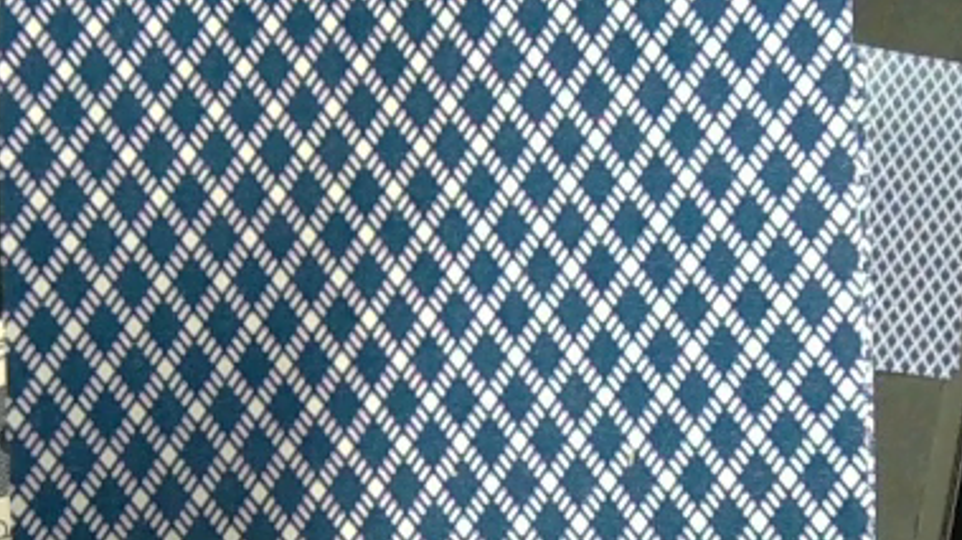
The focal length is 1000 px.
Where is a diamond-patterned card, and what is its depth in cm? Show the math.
Pixel: (440, 363)
Edge pixels: (11, 442), (869, 417)
Span in the image = sqrt((869 - 11)**2 + (442 - 417)**2) = 858 px
Actual span ~ 6.0 cm
Depth = focal length * actual span / span in the image = 1000 * 6.0 / 858 = 7.0 cm
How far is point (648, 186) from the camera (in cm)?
7.0
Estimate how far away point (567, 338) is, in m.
0.070
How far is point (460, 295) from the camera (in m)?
0.070
